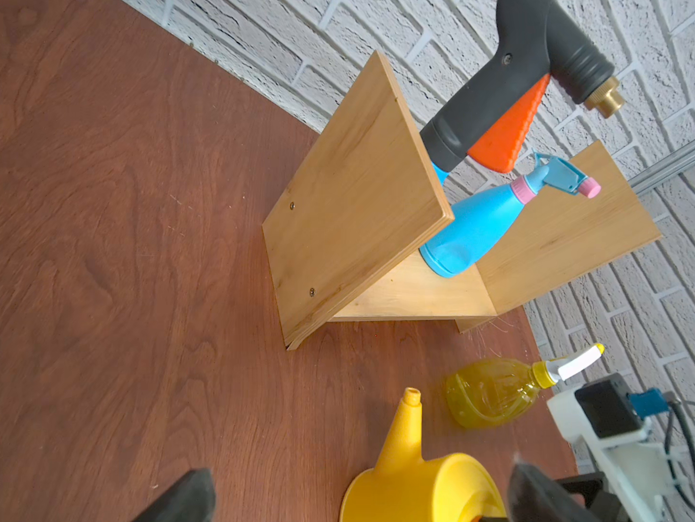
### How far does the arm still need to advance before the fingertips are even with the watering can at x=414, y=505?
3.5 inches from the fingertips.

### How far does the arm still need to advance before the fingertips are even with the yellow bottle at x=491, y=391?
10.8 inches from the fingertips.

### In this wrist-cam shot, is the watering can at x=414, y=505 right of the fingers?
yes

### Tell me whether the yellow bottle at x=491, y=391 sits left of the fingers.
no

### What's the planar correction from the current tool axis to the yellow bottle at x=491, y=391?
It's 6.8 inches to the right and 8.6 inches down.

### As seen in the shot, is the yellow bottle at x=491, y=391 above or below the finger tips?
The yellow bottle at x=491, y=391 appears above the finger tips in the shot.

